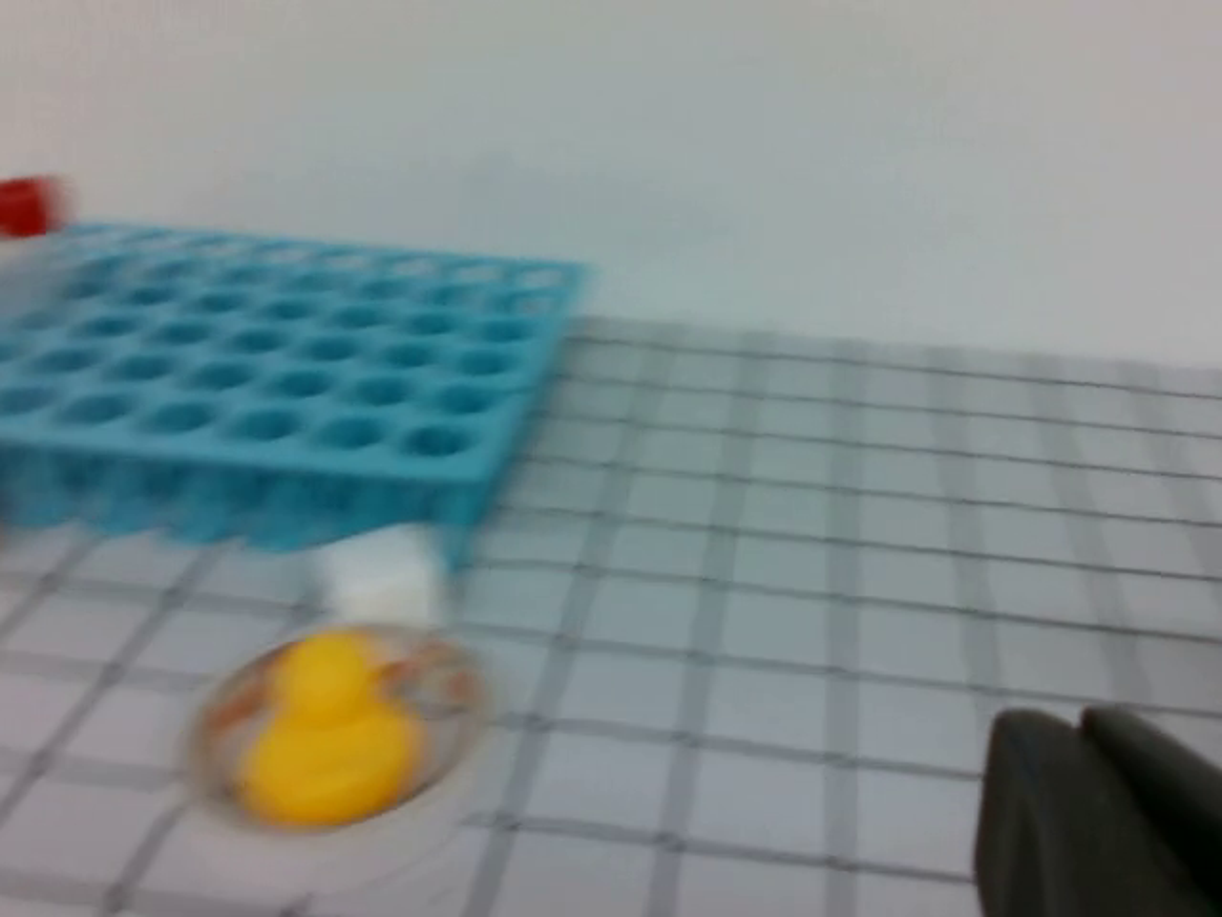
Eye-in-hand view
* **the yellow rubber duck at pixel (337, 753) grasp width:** 4 cm.
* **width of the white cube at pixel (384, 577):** 4 cm.
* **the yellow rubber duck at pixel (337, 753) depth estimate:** 31 cm.
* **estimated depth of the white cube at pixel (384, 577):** 38 cm.
